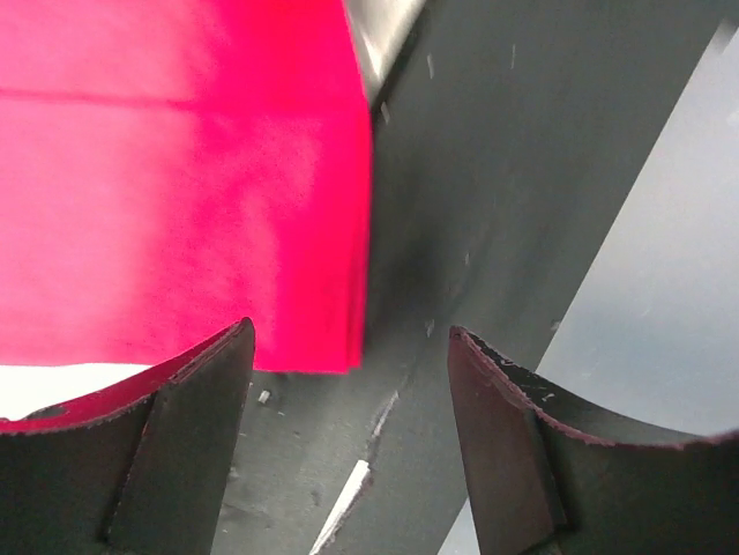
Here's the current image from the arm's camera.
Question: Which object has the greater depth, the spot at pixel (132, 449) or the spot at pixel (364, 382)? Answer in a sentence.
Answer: The spot at pixel (364, 382) sits farther back.

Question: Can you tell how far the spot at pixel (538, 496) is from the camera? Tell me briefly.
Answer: Depth: 7.0 cm.

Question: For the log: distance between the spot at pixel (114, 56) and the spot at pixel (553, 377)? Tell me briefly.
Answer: Looks like 23.2 cm.

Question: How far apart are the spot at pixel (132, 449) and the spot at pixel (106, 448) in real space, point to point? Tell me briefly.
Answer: Roughly 0.8 cm in a straight line.

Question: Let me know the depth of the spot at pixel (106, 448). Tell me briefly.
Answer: Approximately 6.7 cm.

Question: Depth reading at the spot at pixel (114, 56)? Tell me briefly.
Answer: 17.4 cm, roughly.

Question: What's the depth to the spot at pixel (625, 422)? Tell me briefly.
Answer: Roughly 7.3 cm.

